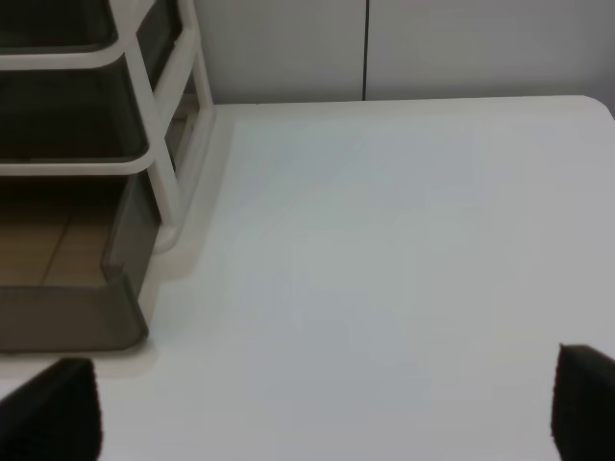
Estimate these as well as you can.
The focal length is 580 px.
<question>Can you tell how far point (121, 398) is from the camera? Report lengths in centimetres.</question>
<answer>40.5 centimetres.</answer>
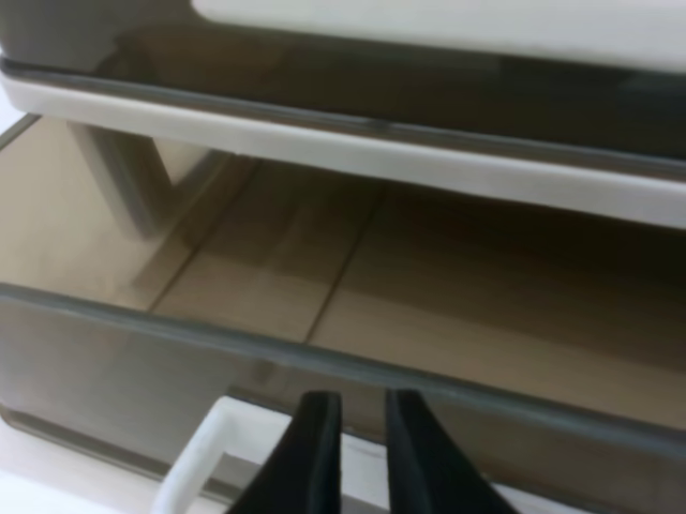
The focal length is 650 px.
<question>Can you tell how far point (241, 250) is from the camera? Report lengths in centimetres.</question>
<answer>28.1 centimetres.</answer>
